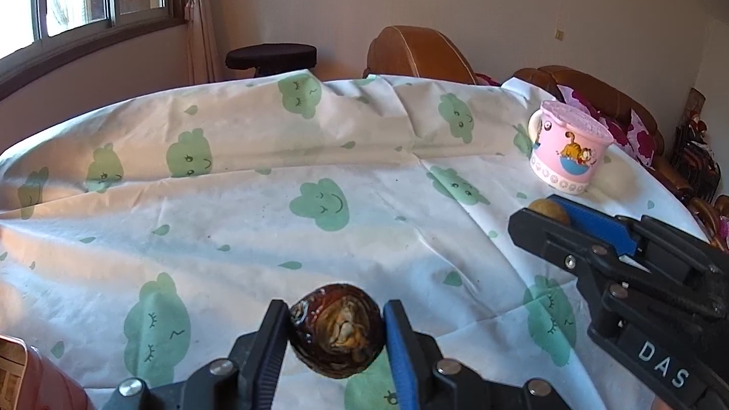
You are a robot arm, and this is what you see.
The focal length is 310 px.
What distance separates the dark brown wrinkled fruit @ [336, 335] from the kiwi @ [552, 209]? A rough figure will do. Answer in a sentence. I'd say 5 in.
Does the dark brown wrinkled fruit measure wider than 3 in across? No
How far away from the viewer does the kiwi sit? A rough figure will do. Tell me briefly. Somewhere near 5 in.
